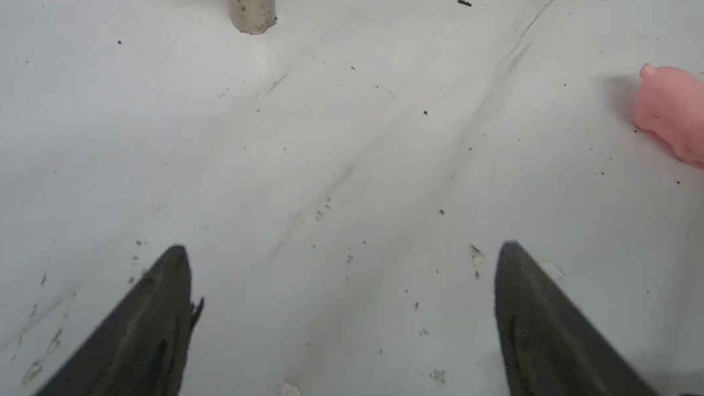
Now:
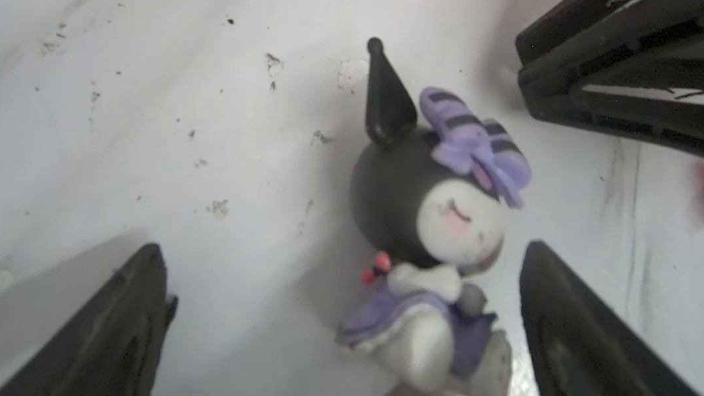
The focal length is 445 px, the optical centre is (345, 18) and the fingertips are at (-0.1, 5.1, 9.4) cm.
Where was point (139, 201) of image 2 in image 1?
[381, 354]
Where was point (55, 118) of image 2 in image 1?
[325, 272]
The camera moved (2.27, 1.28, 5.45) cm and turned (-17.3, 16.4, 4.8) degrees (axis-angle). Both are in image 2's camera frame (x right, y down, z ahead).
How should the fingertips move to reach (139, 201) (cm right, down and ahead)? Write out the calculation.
In image 1: (381, 354)
Lens distortion: small
Without the rotation = (381, 354) rotated by (17.3, -16.4, -4.8) degrees = (275, 181)
Shift in x = 275 - 139 = 136 px
Pixels from centre = 275 - 345 = -70 px
Depth = (focal length · move right - pixels from centre · move ahead) / shift = (445 · 2.27 - (-70) · 5.45) / 136 = (1010.15 - (-381.5)) / 136 = 1391.65 / 136 = 10.2 cm
Right of the camera ≈ -4.7 cm
Down from the camera ≈ 3.9 cm
From the fingertips = (right, down, depth) - fingertips = (-4.7, 3.9, 10.2) - (-0.1, 5.1, 9.4) = (-4.6, -1.2, 0.8) cm
Is that point where the fingertips would close? maybe
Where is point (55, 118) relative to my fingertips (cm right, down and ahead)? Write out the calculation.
In image 1: (325, 272)
Lens distortion: small
Without the rotation = (325, 272) rotated by (17.3, -16.4, -4.8) degrees = (216, 129)
Shift in x = 216 - 55 = 161 px
Pixels from centre = 216 - 345 = -129 px
Depth = (focal length · move right - pixels from centre · move ahead) / shift = (445 · 2.27 - (-129) · 5.45) / 161 = (1010.15 - (-703.05)) / 161 = 1713.2 / 161 = 10.6 cm
Right of the camera = (x - centre x) · depth / focal length = (55 - 345) · 10.6 / 445 = -6.9 cm
Down from the camera = (y - centre y) · depth / focal length = (118 - 18) · 10.6 / 445 = 2.4 cm
From the fingertips = (right, down, depth) - fingertips = (-6.9, 2.4, 10.6) - (-0.1, 5.1, 9.4) = (-6.8, -2.7, 1.2) cm
Is that point where the fingertips would close? no
